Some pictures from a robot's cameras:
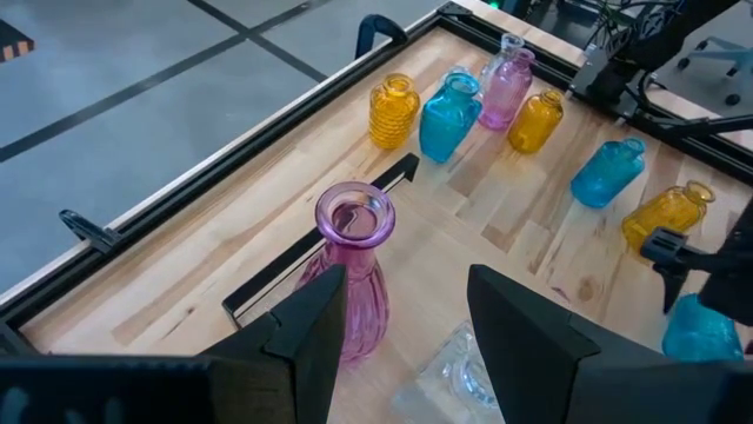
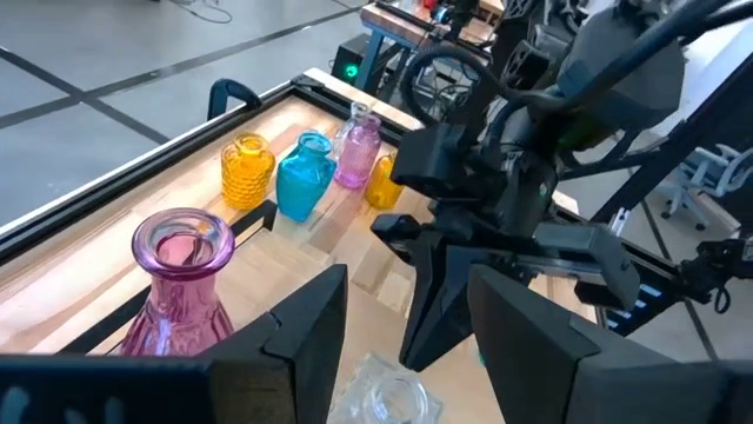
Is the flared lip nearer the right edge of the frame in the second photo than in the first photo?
No.
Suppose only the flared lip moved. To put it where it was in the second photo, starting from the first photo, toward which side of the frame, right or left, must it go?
Left.
